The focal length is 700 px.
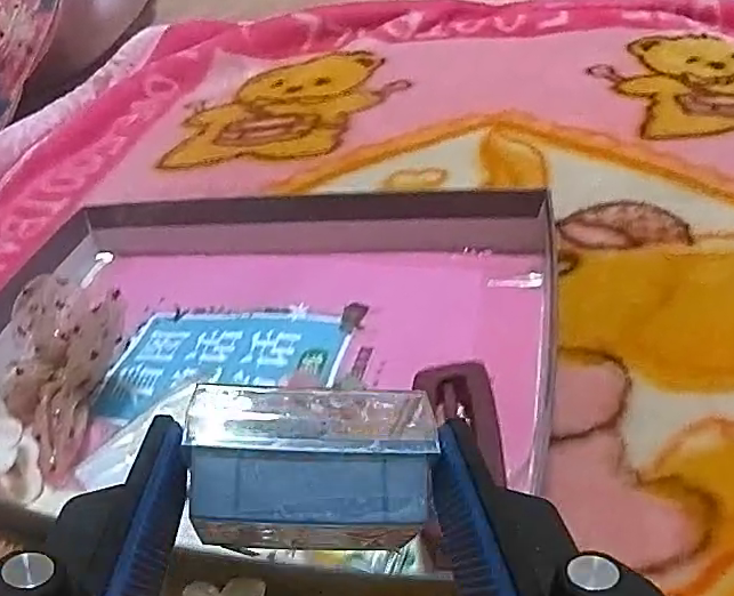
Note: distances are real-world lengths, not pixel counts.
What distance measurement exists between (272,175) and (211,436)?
1.344ft

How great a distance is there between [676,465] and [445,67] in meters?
0.450

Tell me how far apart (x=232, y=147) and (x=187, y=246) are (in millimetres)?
148

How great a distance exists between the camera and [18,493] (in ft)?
0.929

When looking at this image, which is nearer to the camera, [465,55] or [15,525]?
[15,525]

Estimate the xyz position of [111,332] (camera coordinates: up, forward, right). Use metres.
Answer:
(-0.017, 0.318, -0.121)

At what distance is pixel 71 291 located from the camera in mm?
344

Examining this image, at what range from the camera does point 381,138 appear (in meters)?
0.516

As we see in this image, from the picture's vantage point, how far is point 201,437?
0.364 feet

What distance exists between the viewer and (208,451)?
110 mm

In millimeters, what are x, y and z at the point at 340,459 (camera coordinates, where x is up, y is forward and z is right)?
(-26, 110, -4)

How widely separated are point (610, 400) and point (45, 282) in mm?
285

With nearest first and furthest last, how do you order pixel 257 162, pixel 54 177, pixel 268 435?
1. pixel 268 435
2. pixel 257 162
3. pixel 54 177

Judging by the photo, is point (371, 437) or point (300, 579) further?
point (300, 579)

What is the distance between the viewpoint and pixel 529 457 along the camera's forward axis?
0.883 ft

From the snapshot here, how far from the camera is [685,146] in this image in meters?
0.443

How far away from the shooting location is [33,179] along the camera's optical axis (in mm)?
592

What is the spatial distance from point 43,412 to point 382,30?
20.87 inches

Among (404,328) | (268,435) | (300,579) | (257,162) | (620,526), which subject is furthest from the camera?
(257,162)

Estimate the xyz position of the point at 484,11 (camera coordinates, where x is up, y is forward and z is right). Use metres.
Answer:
(0.299, 0.689, 0.128)

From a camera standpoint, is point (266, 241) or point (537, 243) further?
point (266, 241)

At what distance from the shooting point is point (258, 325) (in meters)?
0.367

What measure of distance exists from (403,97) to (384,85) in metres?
0.037
